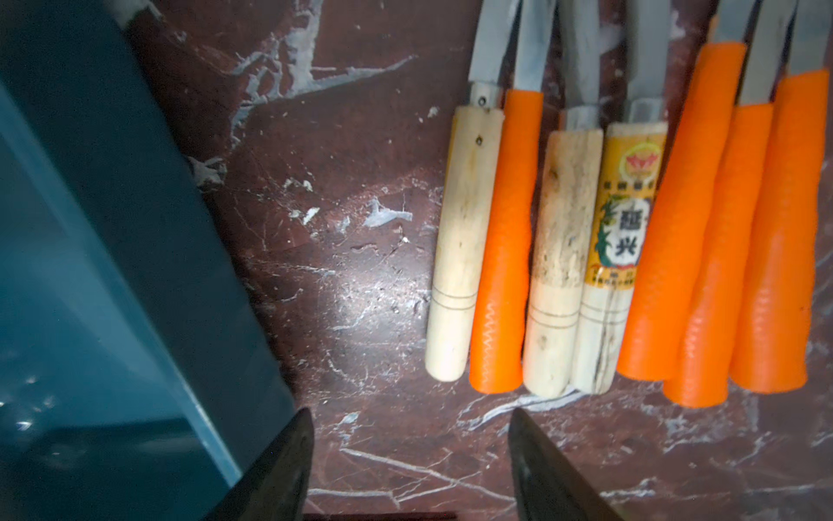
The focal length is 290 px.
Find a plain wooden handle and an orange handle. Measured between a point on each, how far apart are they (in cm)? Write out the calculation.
Plain wooden handle: pixel (478, 123), depth ≈ 11.7 cm
Orange handle: pixel (496, 375), depth ≈ 16.3 cm
Offset in the image plane ≈ 11.3 cm
Depth offset = 16.3 − 11.7 = 4.6 cm
Straight-line distance = √(offset in the image plane² + depth offset²) = √(11.3² + 4.6²) = 12.2 cm
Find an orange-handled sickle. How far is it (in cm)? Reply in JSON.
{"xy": [669, 261], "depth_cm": 13.5}
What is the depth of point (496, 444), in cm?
21.0
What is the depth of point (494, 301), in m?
0.15
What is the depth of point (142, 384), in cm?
19.9
